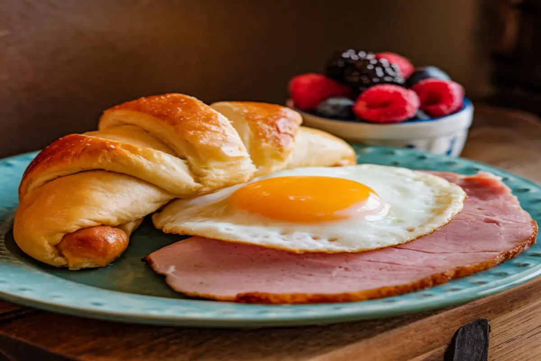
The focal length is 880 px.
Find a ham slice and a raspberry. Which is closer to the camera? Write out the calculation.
Ham slice: pixel (363, 270), depth ~ 27.3 cm
Raspberry: pixel (386, 104), depth ~ 39.9 cm
Depths: 27.3 < 39.9
Closer: ham slice
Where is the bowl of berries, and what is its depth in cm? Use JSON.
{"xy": [384, 103], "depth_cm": 39.9}
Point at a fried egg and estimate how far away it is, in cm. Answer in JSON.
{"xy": [322, 209], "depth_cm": 29.6}
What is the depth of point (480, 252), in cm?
28.2
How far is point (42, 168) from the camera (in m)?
0.299
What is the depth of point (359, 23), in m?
0.520
